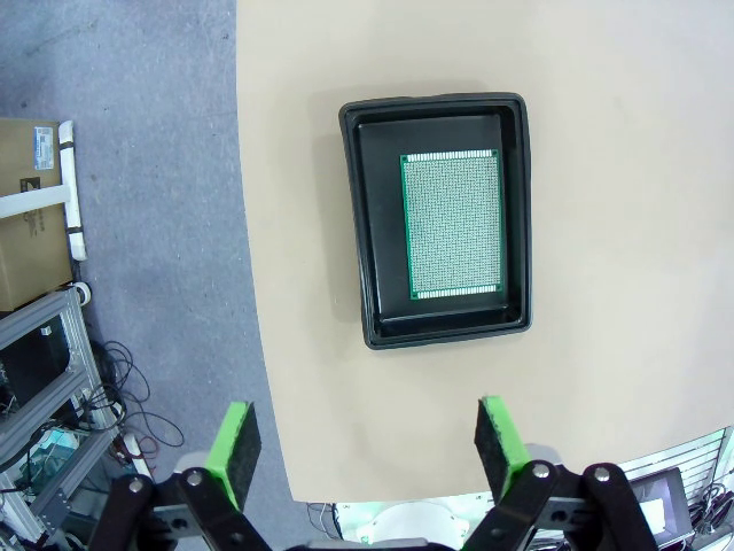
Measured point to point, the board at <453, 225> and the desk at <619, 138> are 18cm apart.
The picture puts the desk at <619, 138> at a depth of 31cm.
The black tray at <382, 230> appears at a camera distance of 33cm.
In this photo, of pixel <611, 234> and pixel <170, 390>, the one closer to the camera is pixel <611, 234>.
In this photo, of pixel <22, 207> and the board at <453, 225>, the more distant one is pixel <22, 207>.
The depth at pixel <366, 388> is 38cm.
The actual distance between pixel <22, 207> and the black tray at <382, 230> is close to 120cm.
